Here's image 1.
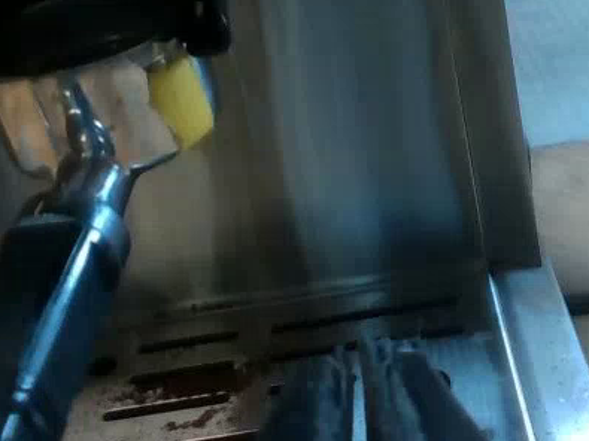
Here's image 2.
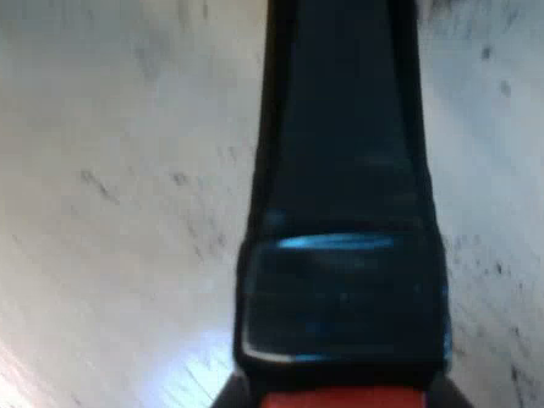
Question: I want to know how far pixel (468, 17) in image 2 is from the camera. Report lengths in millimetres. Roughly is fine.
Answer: 242

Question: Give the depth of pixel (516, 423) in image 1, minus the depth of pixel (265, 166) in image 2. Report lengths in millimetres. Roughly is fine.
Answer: 165

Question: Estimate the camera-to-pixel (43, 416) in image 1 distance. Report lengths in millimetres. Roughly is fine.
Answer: 169

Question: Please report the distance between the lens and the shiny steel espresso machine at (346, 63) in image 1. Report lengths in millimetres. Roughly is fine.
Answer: 293

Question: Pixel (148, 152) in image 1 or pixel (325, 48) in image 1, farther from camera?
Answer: pixel (325, 48) in image 1

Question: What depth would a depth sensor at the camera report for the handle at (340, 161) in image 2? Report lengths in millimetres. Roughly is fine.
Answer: 96

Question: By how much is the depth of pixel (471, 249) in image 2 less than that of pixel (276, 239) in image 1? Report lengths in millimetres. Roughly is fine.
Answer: 108

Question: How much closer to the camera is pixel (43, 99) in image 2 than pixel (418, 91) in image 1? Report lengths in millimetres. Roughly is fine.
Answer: 64

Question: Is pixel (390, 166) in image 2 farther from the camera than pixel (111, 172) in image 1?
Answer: no

